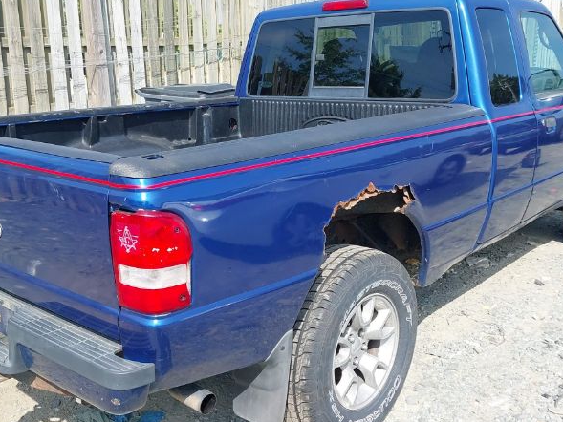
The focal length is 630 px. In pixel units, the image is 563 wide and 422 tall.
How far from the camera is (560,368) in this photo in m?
3.65

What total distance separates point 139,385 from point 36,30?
17.6 feet

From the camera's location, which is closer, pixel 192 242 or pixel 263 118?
pixel 192 242

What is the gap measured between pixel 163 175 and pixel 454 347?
2544mm

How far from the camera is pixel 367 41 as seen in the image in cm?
396

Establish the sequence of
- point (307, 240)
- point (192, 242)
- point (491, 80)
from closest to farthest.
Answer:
point (192, 242) → point (307, 240) → point (491, 80)

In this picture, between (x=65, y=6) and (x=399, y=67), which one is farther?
(x=65, y=6)

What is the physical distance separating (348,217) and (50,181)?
1445mm

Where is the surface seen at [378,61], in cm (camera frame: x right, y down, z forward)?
(59, -92, 392)

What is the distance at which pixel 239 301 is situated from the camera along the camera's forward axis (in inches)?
90.0

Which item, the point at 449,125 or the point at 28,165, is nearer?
the point at 28,165

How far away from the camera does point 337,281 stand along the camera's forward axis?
2717mm

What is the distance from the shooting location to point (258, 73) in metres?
4.58

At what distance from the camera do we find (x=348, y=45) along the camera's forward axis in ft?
13.3

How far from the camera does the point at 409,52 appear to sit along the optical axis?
151 inches

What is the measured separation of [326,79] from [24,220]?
7.69ft

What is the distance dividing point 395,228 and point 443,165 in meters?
0.43

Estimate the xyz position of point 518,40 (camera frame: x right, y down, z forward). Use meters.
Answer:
(1.51, -1.09, 4.13)

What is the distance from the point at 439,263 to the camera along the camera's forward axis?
135 inches

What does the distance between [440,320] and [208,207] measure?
2623 millimetres

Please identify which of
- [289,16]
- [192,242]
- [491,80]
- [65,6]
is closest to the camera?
[192,242]

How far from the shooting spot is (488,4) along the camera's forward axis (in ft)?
12.8

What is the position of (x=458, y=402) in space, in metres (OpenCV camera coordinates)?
(0.92, 0.99, 3.33)
